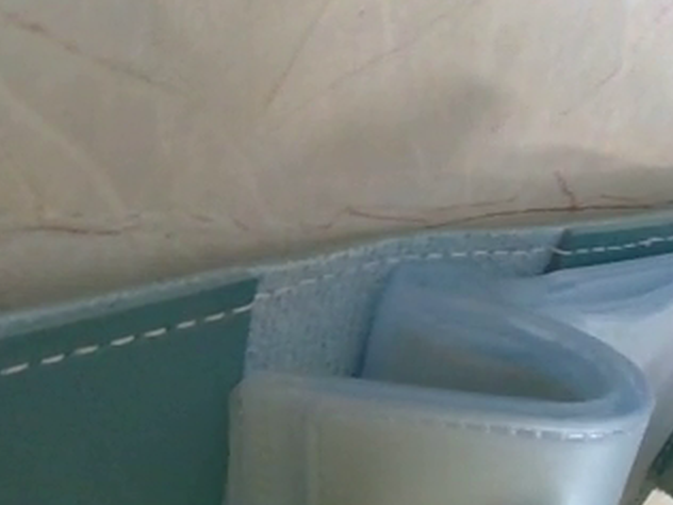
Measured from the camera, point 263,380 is 8 cm away.
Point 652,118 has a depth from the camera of 11 cm.
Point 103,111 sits 6 cm from the camera.
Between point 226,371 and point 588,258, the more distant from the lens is point 588,258.
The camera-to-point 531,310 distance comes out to 10 cm.
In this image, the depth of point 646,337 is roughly 11 cm.
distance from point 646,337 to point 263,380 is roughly 6 cm
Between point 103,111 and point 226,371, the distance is 3 cm.
